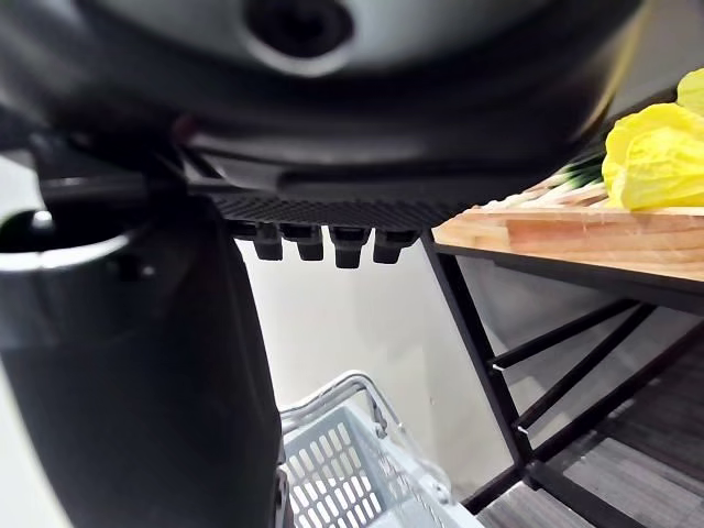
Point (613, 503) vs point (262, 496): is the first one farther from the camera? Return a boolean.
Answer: true
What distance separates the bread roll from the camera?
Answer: not in frame
